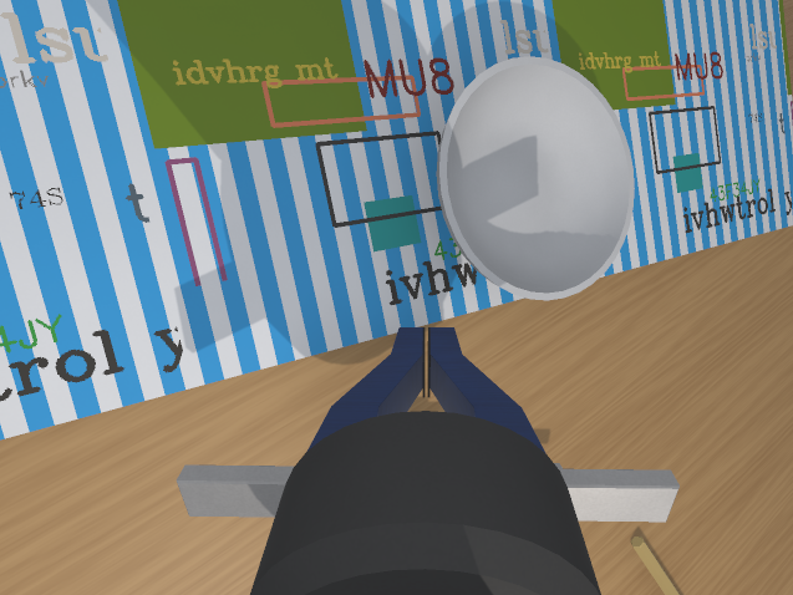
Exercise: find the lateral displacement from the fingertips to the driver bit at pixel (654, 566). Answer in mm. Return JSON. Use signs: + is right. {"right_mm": 123}
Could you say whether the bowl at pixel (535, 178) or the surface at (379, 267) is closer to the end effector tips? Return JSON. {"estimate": "surface at (379, 267)"}
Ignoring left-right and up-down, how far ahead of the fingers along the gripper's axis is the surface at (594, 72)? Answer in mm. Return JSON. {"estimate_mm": 102}
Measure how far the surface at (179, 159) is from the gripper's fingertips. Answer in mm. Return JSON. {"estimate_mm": 110}
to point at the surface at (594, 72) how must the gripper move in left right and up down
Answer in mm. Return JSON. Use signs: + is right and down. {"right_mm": 82, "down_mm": -92}
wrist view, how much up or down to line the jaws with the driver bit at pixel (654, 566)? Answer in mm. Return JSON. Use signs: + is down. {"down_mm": 142}
